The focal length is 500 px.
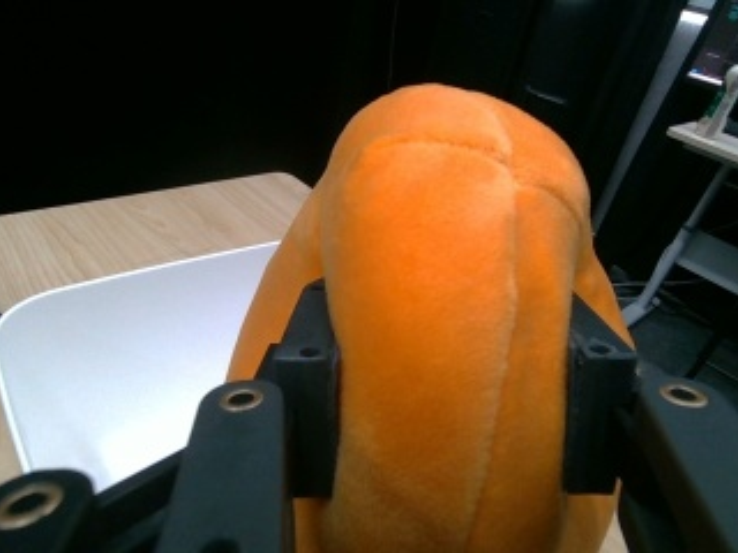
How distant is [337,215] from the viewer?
7.8 centimetres

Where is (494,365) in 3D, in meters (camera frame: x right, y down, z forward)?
(0.017, 0.012, 0.069)

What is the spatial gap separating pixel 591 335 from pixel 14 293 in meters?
0.541

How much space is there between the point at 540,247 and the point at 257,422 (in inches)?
1.84

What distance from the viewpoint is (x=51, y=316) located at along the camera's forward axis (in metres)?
0.277

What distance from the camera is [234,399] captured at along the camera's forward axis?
0.229 ft

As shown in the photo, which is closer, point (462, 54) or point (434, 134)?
point (434, 134)

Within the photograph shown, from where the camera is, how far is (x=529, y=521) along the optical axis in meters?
0.072

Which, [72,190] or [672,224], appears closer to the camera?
[72,190]

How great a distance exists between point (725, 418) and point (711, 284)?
219.2 cm

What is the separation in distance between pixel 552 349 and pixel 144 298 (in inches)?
11.46

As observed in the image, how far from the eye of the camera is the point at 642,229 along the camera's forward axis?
199.2 cm

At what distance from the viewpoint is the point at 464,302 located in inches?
2.72

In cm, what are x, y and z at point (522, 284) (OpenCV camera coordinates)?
(2.2, 0.1, 7.2)

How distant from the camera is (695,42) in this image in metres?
1.625

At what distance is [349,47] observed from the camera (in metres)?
1.438

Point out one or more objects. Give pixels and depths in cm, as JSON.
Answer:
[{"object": "white bin", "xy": [121, 346], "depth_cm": 32.1}]

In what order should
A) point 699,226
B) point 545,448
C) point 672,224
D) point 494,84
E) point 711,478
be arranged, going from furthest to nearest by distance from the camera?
point 672,224 → point 699,226 → point 494,84 → point 545,448 → point 711,478
